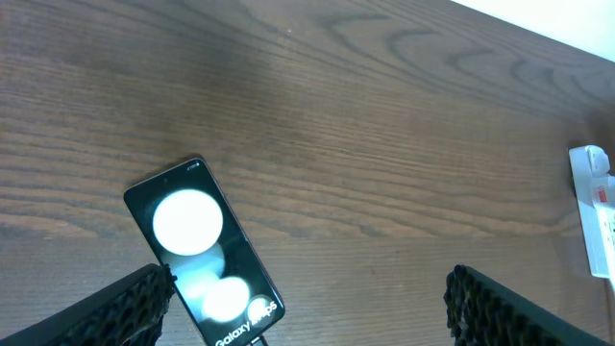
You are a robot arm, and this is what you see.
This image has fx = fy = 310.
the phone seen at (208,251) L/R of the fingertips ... left
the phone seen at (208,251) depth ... 0.266 metres
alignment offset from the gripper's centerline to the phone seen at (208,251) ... 0.086 metres left, 0.105 metres down
